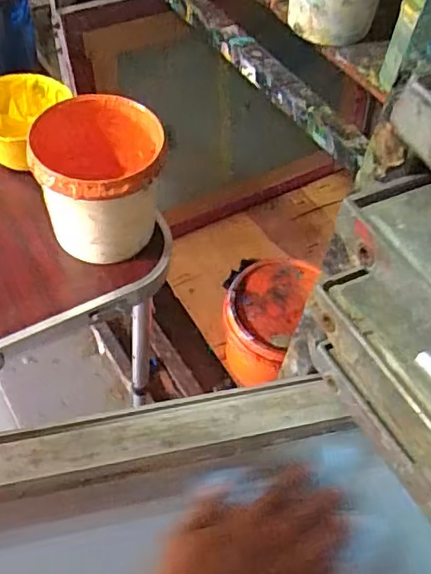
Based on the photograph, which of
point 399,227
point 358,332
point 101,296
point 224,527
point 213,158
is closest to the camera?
point 399,227

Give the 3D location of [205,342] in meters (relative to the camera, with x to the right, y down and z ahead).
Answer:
(-0.023, 0.119, 1.248)

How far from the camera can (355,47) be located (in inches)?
28.54

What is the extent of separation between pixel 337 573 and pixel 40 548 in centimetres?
20.8

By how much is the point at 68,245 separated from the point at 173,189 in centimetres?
83.7

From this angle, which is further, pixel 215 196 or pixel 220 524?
pixel 215 196

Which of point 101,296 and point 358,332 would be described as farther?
point 101,296

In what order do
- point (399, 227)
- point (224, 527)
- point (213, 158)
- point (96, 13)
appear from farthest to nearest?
point (213, 158), point (96, 13), point (224, 527), point (399, 227)

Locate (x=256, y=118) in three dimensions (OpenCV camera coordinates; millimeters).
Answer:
(88, -365, 1268)

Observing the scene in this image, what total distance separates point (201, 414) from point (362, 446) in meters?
0.131

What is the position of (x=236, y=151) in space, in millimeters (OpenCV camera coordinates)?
(47, -311, 1341)

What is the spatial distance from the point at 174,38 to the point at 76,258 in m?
0.576

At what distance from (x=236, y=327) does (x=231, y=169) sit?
1.592 feet

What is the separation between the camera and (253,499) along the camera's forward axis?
1.394 feet

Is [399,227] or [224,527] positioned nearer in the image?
[399,227]

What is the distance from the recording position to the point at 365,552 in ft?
1.373

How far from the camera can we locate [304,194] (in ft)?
4.735

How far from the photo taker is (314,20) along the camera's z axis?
0.706 m

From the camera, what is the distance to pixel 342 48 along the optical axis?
0.729 meters

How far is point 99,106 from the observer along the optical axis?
22.78 inches

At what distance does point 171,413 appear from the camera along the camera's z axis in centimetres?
44.7

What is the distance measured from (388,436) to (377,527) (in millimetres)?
103

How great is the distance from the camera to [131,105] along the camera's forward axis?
0.570 m
